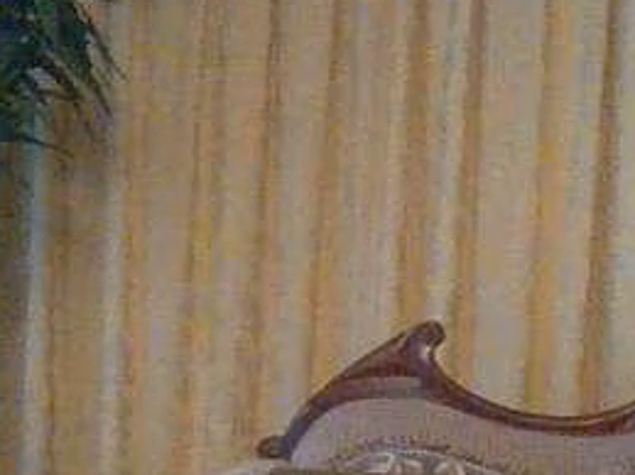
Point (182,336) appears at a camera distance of 2.63 meters.
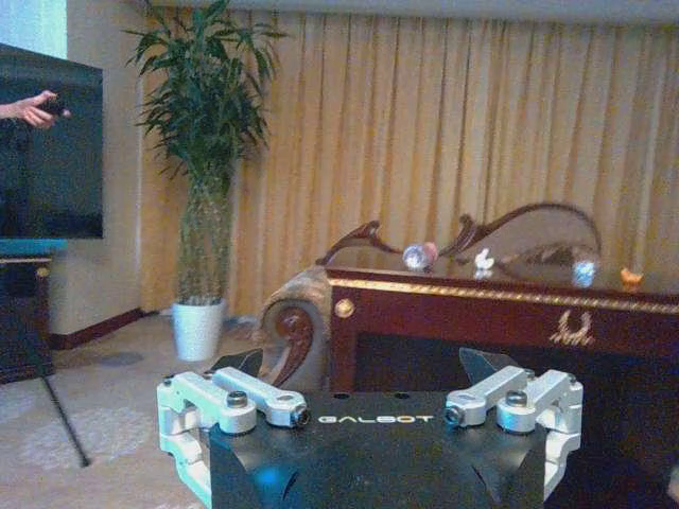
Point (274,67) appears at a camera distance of 3.05 meters.
